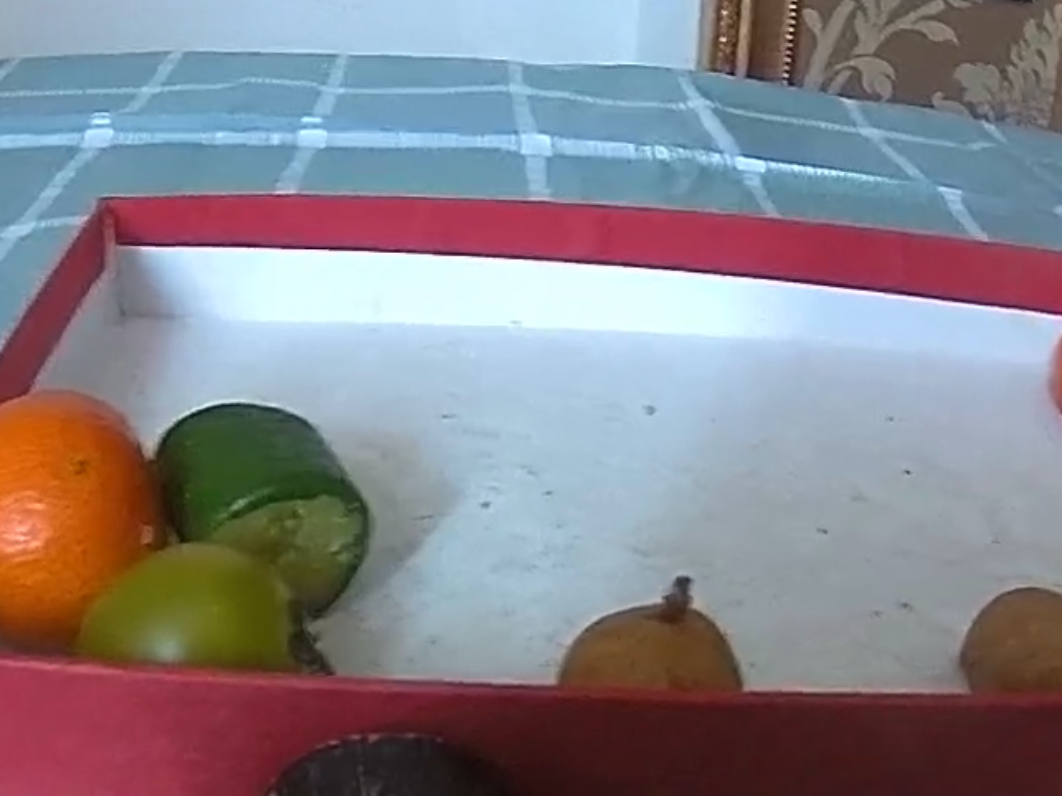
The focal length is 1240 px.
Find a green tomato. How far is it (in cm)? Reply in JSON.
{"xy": [187, 613], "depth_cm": 17.4}
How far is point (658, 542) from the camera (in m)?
0.247
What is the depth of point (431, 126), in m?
0.504
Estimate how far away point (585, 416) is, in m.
0.286
